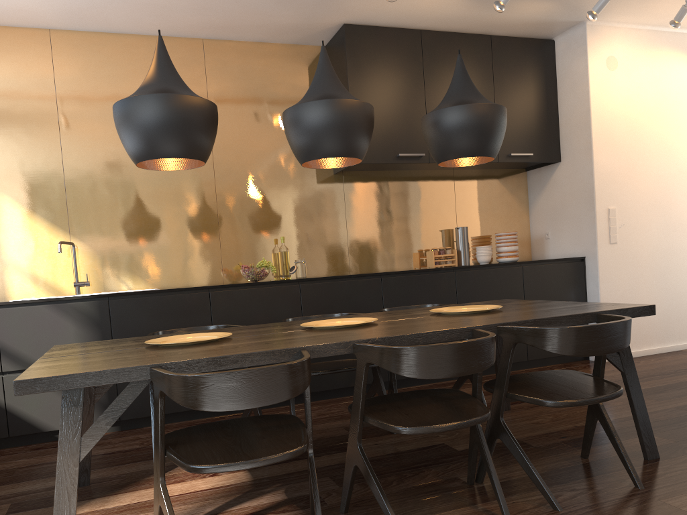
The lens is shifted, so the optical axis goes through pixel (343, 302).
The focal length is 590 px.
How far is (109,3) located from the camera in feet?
12.8

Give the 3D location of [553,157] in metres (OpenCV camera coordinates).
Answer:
(1.84, -1.26, 5.18)

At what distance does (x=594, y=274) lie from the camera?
4.96 meters

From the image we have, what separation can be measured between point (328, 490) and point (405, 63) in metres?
3.47

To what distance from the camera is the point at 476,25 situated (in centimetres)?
472

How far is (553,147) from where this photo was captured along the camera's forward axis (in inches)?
204

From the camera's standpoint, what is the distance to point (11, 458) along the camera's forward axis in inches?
133

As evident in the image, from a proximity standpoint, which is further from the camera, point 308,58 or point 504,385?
point 308,58

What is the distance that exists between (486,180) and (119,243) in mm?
3258

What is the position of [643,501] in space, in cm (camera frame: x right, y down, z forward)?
(110, 73, 218)

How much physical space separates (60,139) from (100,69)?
0.60m

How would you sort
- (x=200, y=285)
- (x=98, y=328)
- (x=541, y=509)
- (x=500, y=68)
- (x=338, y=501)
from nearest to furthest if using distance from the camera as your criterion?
1. (x=541, y=509)
2. (x=338, y=501)
3. (x=98, y=328)
4. (x=200, y=285)
5. (x=500, y=68)

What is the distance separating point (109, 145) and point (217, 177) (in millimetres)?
811

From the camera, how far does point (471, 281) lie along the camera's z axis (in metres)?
4.66

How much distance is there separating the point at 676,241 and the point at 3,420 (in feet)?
17.6

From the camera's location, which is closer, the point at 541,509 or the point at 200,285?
the point at 541,509

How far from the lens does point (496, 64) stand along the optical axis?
4.95 m

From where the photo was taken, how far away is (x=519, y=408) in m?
3.66

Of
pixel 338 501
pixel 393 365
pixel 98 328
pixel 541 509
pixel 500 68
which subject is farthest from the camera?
pixel 500 68

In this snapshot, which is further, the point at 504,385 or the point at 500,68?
the point at 500,68

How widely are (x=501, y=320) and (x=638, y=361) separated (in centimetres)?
309

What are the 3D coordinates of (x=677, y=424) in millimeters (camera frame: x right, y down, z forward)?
(1737, 638, 3081)

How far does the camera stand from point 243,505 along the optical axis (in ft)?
7.95
